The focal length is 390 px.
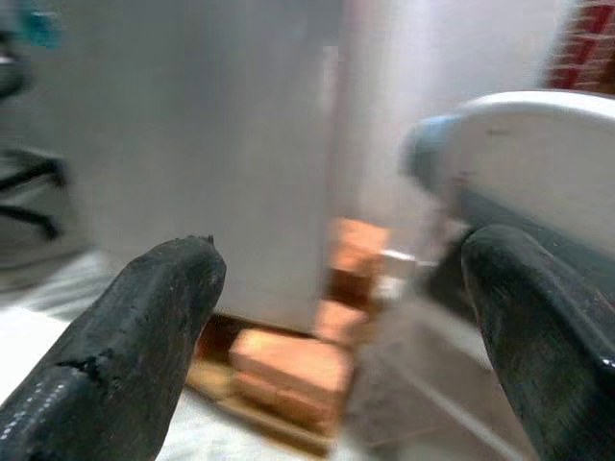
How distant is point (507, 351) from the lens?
78mm

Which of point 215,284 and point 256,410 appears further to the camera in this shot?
point 256,410

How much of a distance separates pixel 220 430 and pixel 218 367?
138 millimetres

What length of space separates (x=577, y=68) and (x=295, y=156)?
0.549m

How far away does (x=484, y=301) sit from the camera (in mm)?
86

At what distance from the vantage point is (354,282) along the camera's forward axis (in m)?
0.907

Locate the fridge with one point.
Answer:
(202, 134)

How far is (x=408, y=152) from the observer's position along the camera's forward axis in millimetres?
581

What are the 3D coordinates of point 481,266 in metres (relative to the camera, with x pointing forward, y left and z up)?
(0.087, -0.040, -0.009)

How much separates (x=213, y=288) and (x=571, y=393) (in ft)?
0.241

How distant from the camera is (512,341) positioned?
0.075 meters

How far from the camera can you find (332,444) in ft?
2.645

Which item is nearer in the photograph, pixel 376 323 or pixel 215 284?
pixel 215 284

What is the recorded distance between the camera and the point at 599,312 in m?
0.061

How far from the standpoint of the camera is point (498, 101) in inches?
13.88

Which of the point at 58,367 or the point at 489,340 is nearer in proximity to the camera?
the point at 58,367

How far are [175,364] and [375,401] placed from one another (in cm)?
89.9

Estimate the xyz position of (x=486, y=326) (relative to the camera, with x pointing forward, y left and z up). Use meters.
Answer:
(0.086, -0.041, -0.023)
